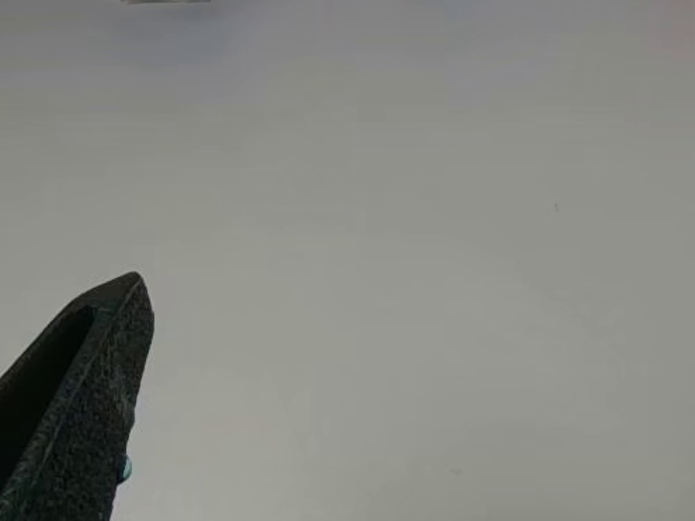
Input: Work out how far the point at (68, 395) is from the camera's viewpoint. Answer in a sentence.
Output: The camera depth at the point at (68, 395) is 3.9 inches.
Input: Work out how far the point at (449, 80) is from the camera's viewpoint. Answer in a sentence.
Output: The camera depth at the point at (449, 80) is 16.6 inches.
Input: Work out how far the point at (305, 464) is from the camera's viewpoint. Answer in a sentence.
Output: The camera depth at the point at (305, 464) is 10.4 inches.
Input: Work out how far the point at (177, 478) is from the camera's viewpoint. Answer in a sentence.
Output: The camera depth at the point at (177, 478) is 10.4 inches.
